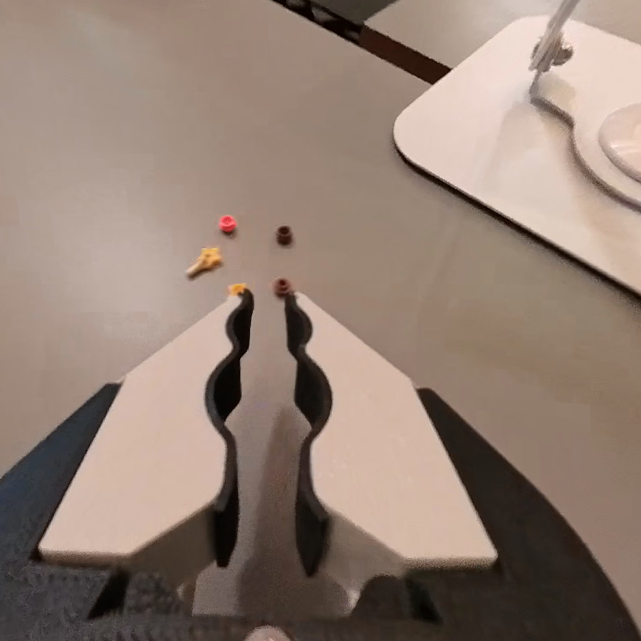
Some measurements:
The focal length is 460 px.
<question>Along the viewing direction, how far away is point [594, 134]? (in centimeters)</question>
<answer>25.0 cm from the camera.</answer>
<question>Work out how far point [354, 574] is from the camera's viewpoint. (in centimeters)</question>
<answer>It's about 7.0 cm away.</answer>
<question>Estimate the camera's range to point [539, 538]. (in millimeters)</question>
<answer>69 mm, roughly.</answer>
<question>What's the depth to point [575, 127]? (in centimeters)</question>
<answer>25.2 cm, roughly.</answer>
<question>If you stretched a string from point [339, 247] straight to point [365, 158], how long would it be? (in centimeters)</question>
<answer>Roughly 6.0 cm in a straight line.</answer>
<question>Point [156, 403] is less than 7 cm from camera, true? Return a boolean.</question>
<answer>False</answer>
